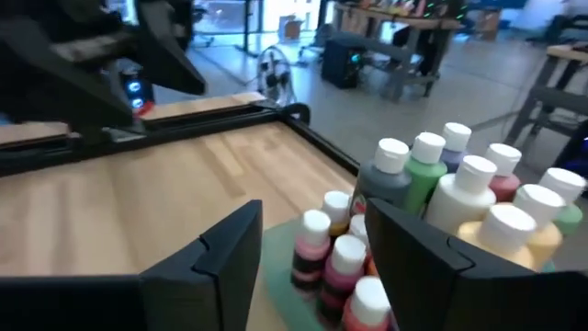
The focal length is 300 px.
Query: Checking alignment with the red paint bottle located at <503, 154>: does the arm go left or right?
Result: The red paint bottle located at <503, 154> lies to the gripper's right.
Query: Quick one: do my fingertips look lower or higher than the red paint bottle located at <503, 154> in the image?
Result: The fingertips are lower in the image.
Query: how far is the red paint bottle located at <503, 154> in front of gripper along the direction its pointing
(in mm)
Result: The approach-axis offset between the TCP and the red paint bottle located at <503, 154> is 164mm.
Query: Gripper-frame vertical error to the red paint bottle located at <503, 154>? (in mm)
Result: In the end effector's frame, the vertical correction needed to align with the red paint bottle located at <503, 154> is 35mm down.
